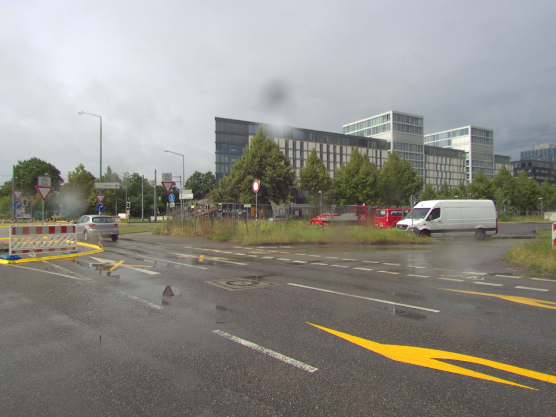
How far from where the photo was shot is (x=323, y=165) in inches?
2434

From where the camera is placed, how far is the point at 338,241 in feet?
62.9

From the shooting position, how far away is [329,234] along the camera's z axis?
19.3 meters

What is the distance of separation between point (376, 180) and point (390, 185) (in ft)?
25.8

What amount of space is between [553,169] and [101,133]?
30154 millimetres

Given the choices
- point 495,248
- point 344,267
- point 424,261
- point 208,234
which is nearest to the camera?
point 344,267

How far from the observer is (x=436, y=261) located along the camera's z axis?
2339 centimetres

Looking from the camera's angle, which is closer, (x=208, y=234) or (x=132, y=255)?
(x=132, y=255)

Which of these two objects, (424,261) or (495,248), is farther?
(495,248)

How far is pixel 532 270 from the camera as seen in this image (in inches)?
409

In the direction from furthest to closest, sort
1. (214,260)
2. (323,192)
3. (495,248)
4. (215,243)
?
(323,192) → (495,248) → (215,243) → (214,260)

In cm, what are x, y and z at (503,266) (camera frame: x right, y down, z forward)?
(657, 165, 1138)

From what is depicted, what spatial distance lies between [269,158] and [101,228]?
3761cm

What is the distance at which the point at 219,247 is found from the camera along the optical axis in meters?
16.9

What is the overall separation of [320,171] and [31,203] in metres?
48.3

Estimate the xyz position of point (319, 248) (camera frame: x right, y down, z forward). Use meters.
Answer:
(2.03, 1.92, 18.60)

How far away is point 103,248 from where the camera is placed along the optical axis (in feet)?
48.2

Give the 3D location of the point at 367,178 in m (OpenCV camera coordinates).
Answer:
(15.00, -4.91, 63.85)

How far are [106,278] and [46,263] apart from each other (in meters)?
20.8

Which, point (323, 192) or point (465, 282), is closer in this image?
point (465, 282)

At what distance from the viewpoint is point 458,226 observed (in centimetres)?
2415

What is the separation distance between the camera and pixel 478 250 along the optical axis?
80.6ft

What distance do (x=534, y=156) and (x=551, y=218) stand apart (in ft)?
265
